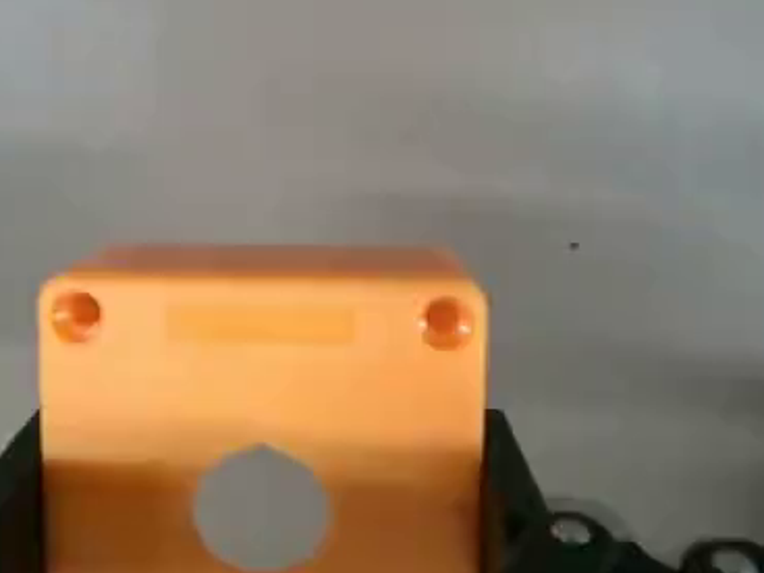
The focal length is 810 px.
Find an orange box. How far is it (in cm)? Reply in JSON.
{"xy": [185, 356], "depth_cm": 12.5}
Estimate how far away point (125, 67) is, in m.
0.326
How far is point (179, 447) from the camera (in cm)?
12.6
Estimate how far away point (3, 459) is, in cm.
12.2
